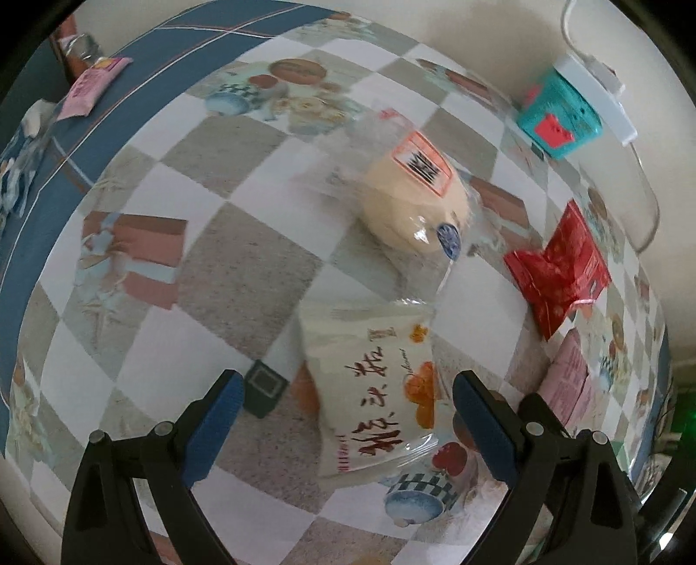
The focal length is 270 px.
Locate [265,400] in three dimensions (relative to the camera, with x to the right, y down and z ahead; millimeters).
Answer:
(-39, 48, 117)

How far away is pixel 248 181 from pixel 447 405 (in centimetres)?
17.0

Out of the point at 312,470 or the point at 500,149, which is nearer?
the point at 312,470

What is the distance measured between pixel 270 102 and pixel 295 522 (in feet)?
0.877

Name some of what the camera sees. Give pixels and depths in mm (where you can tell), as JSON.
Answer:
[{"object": "checked table", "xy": [244, 269], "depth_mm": 126}, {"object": "red wrapper", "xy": [557, 269], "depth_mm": 133}, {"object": "teal box", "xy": [557, 117]}, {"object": "white snack packet", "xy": [374, 391], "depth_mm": 110}]

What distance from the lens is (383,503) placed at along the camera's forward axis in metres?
0.117

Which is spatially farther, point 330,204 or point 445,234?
point 330,204

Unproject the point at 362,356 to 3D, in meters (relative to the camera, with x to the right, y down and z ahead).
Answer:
(0.007, 0.025, 0.114)

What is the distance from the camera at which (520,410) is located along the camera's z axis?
129 mm

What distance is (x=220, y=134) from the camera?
0.136m

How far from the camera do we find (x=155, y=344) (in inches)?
4.33

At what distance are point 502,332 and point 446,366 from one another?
0.160 ft

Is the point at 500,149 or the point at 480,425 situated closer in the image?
the point at 480,425

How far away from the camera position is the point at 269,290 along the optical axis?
4.99 inches

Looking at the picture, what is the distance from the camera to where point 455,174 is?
0.383 ft

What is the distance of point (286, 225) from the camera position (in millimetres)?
134

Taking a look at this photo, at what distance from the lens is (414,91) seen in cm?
17.9

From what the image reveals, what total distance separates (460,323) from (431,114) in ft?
0.558
